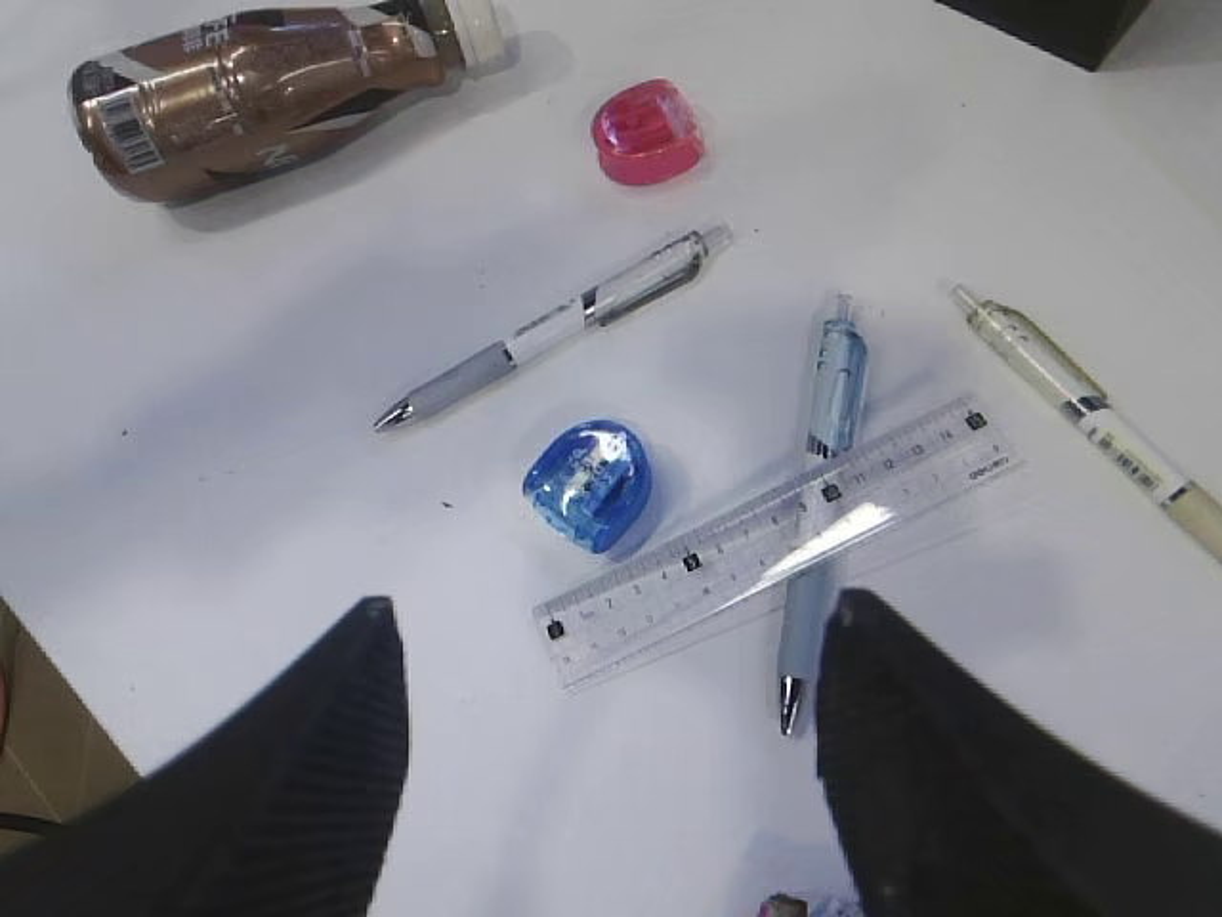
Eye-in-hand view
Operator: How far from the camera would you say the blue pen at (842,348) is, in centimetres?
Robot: about 32.1 centimetres
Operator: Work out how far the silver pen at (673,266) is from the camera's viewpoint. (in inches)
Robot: about 13.6 inches
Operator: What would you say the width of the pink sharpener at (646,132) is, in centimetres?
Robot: about 3.9 centimetres
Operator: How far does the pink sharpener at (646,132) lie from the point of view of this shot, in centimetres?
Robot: about 36.2 centimetres
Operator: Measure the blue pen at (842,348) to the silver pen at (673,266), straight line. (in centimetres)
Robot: about 7.0 centimetres
